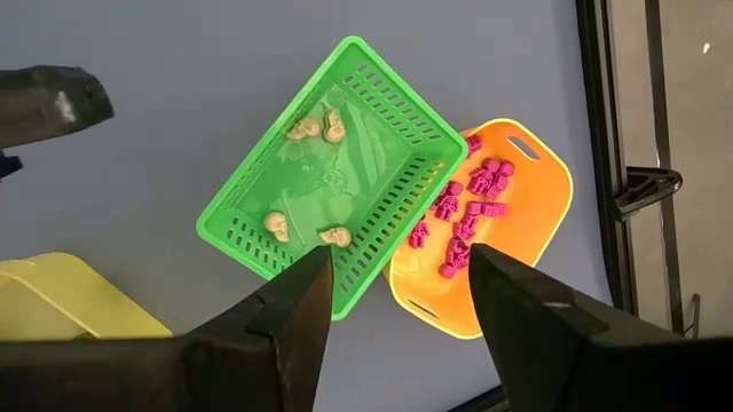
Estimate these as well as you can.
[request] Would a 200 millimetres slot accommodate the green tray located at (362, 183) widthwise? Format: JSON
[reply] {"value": true}
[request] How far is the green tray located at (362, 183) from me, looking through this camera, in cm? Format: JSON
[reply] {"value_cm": 29.6}
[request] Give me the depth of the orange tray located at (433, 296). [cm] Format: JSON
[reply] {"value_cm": 32.1}
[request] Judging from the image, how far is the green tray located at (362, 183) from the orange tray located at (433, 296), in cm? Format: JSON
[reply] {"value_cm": 11.6}
